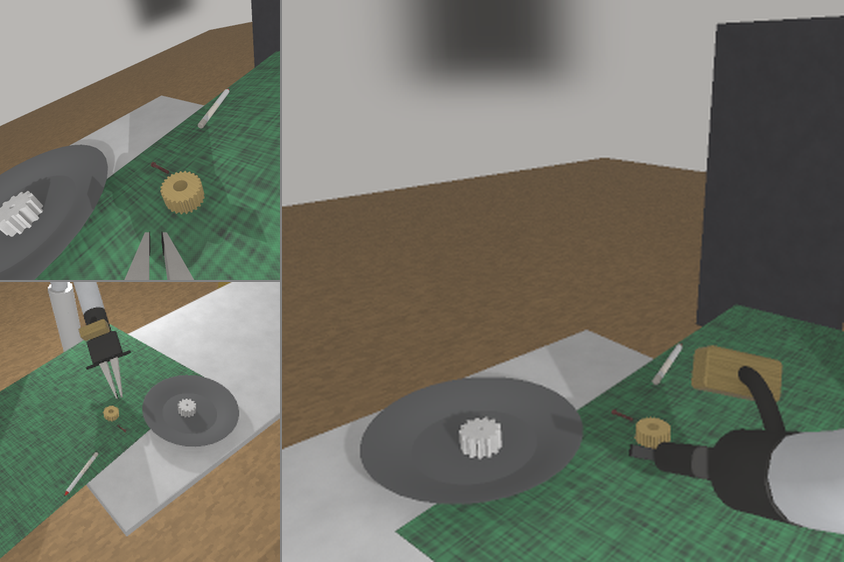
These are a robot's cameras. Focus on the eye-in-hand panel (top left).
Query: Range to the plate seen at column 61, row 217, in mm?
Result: ~220 mm
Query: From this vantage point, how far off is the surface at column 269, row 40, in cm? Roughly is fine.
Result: ~141 cm
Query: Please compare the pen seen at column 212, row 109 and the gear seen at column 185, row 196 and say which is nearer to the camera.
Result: The gear
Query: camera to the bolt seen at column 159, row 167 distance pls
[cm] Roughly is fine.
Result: ~23 cm
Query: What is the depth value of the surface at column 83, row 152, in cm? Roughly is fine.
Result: ~30 cm
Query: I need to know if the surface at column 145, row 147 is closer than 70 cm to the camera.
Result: Yes
